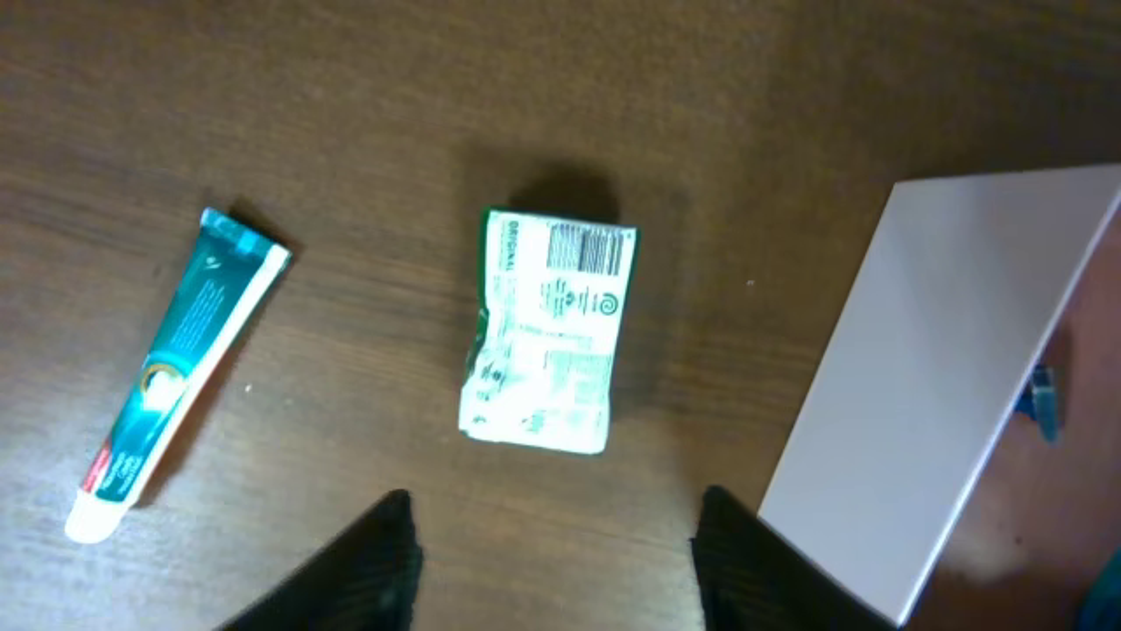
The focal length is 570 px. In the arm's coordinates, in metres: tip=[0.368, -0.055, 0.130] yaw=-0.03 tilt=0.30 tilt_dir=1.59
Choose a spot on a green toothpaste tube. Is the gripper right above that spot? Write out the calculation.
Green toothpaste tube: pixel (239, 262)
Where the gripper would land: (563, 364)
Error right in the image: about -0.126 m
Error up in the image: about 0.034 m
Image right, in the arm's axes = (cos(yaw), sin(yaw)) = (cos(-0.03), sin(-0.03)) = (1.000, -0.030)
Image up, in the arm's axes = (-sin(yaw), cos(yaw)) = (0.030, 1.000)
Move = error right * image right + error up * image up = -0.126 * (1.000, -0.030) + 0.034 * (0.030, 1.000) = (-0.125, 0.038) m
Goal = tip + move = (0.368, -0.055) + (-0.125, 0.038) = (0.243, -0.017) m
Distance to move = sqrt((-0.125)^2 + 0.038^2) = 0.131 m
Lined up (within 0.02 m)? 0.131 >= 0.02, so no
